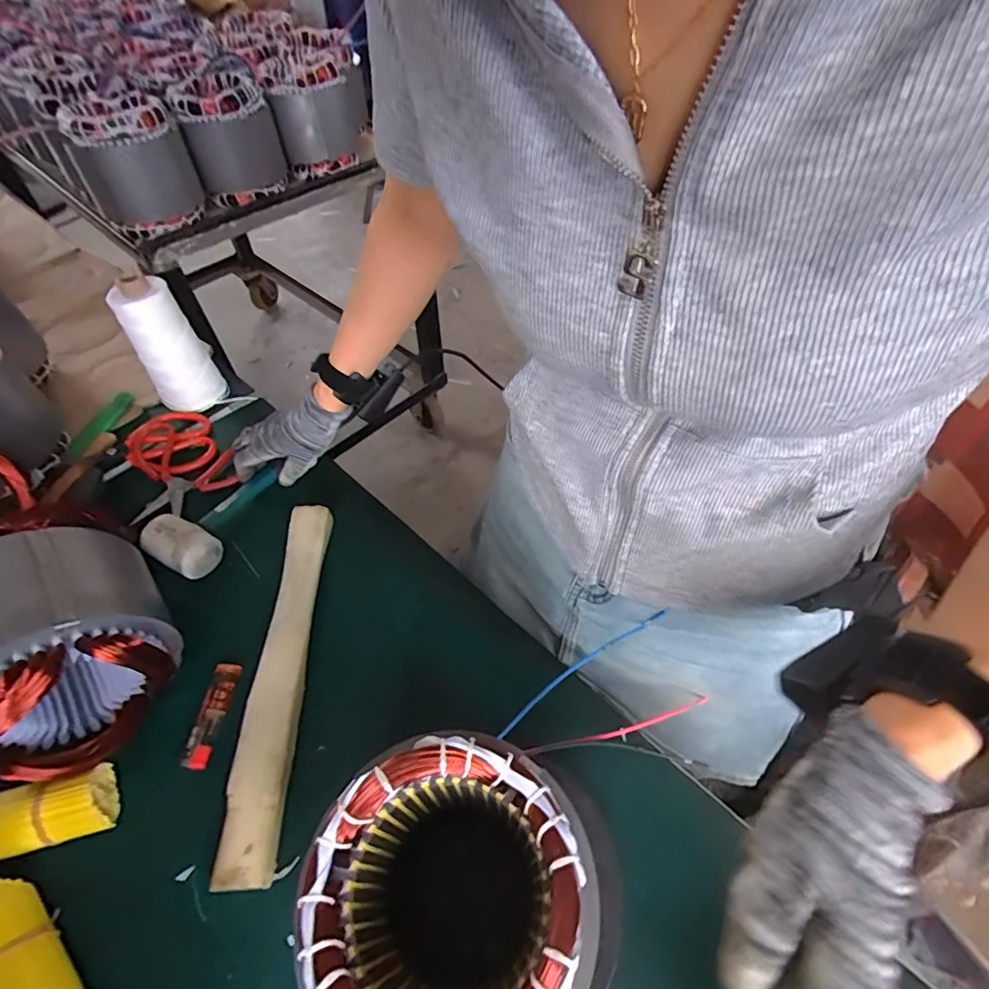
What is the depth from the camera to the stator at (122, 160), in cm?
84.0
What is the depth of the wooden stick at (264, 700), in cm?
47.8
